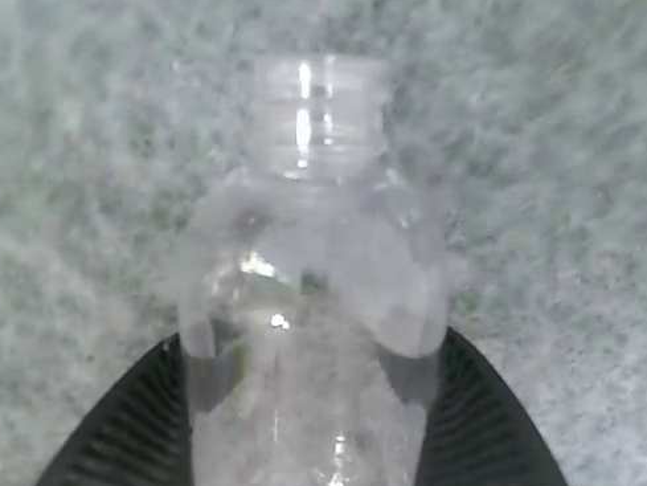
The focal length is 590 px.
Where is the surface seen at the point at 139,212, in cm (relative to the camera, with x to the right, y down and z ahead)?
(-3.4, -0.6, 11.2)

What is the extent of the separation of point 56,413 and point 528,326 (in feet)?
0.32

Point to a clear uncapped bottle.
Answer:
[308,309]

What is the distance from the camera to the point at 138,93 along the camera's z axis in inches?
4.00

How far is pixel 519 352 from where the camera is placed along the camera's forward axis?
12.3 cm

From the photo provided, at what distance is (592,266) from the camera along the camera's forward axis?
0.12m

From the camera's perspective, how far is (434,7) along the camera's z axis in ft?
0.32

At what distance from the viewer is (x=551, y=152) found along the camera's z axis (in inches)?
4.20

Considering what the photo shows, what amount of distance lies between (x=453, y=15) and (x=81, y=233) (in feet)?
0.25

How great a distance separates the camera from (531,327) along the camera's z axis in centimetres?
12.1

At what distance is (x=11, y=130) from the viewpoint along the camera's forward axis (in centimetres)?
10.0

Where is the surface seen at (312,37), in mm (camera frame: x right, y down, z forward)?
(-2, -34, 99)

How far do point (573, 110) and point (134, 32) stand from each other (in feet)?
0.25

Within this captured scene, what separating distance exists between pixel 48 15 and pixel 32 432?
0.08 meters

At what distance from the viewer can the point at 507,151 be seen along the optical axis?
0.11m
